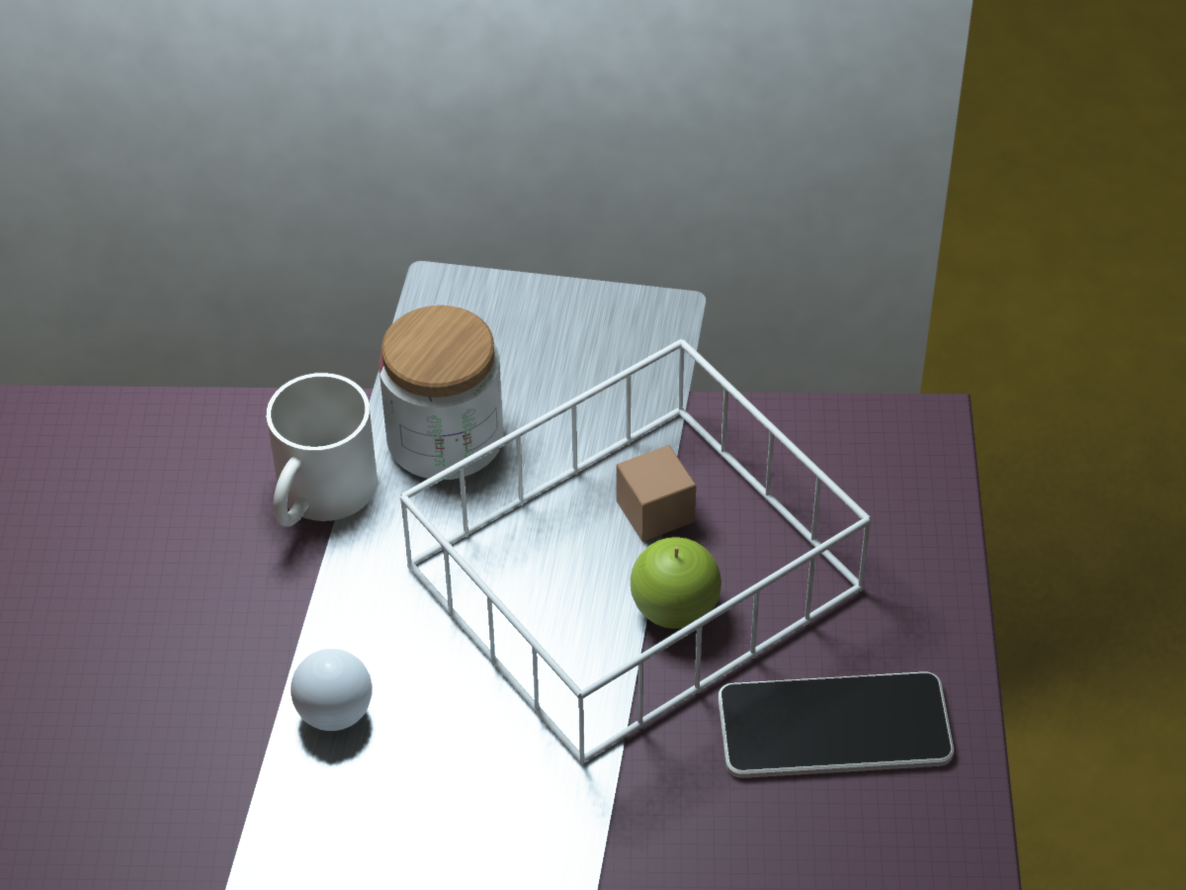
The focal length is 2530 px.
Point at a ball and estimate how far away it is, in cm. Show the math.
Location: (331, 689)
Endpoints: (331, 648), (331, 730)
Apparent size = 730 - 648 = 82 px
Real size: about 5.6 cm
Distance from the camera = focal length * real size / apparent size = 2530 * 5.6 / 82 = 172.8 cm
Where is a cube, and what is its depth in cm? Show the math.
Location: (655, 492)
Endpoints: (641, 455), (670, 530)
Apparent size = sqrt((670 - 641)^2 + (530 - 455)^2) = 80 px
Real size: about 5.9 cm
Distance from the camera = focal length * real size / apparent size = 2530 * 5.9 / 80 = 186.6 cm
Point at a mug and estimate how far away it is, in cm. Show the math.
Location: (325, 469)
Endpoints: (312, 374), (328, 520)
Apparent size = sqrt((328 - 312)^2 + (520 - 374)^2) = 147 px
Real size: about 10.9 cm
Distance from the camera = focal length * real size / apparent size = 2530 * 10.9 / 147 = 187.6 cm
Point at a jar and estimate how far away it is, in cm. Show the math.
Location: (440, 390)
Endpoints: (433, 305), (450, 465)
Apparent size = sqrt((450 - 433)^2 + (465 - 305)^2) = 161 px
Real size: about 11.9 cm
Distance from the camera = focal length * real size / apparent size = 2530 * 11.9 / 161 = 187.0 cm
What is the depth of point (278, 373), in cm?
240.0
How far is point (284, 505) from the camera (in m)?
1.816
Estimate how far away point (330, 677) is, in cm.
171.5
